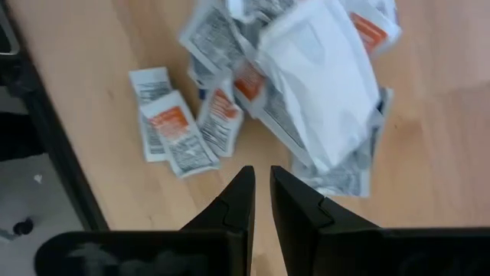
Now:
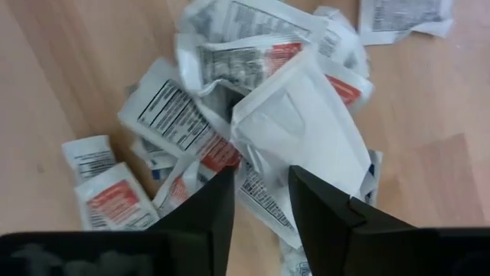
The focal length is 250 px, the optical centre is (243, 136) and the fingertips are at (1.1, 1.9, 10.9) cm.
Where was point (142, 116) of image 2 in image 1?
[192, 37]
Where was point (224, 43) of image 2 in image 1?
out of view
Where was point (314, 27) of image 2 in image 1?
out of view
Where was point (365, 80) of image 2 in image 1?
[393, 24]
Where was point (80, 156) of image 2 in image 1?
[141, 84]
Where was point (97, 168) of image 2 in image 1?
[156, 95]
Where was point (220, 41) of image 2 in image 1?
out of view
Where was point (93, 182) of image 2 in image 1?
[153, 106]
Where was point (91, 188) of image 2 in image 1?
[151, 111]
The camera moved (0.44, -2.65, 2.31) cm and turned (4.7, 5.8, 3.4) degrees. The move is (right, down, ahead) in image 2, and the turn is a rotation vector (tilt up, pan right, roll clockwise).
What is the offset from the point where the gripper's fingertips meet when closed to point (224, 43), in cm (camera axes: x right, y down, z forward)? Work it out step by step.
In image 1: out of view, so can't triangulate
Depth ≈ 9.9 cm
Right of the camera = (x − centre x) × depth ÷ focal length = (224 − 243) × 9.9 ÷ 250 = -0.8 cm
Down from the camera = (y − centre y) × depth ÷ focal length = (43 − 136) × 9.9 ÷ 250 = -3.7 cm
Offset = (right, down, depth) − fingertips = (-0.8, -3.7, 9.9) − (1.1, 1.9, 10.9) = (-1.9, -5.6, -1.0) cm
Would the fingertips close on that exact spot? no
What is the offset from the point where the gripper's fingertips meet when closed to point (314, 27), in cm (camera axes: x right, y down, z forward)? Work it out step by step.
In image 1: out of view, so can't triangulate
Depth ≈ 10.5 cm
Right of the camera = (x − centre x) × depth ÷ focal length = (314 − 243) × 10.5 ÷ 250 = 3.0 cm
Down from the camera = (y − centre y) × depth ÷ focal length = (27 − 136) × 10.5 ÷ 250 = -4.6 cm
Offset = (right, down, depth) − fingertips = (3.0, -4.6, 10.5) − (1.1, 1.9, 10.9) = (1.9, -6.5, -0.4) cm
Would the fingertips close on that exact spot? no
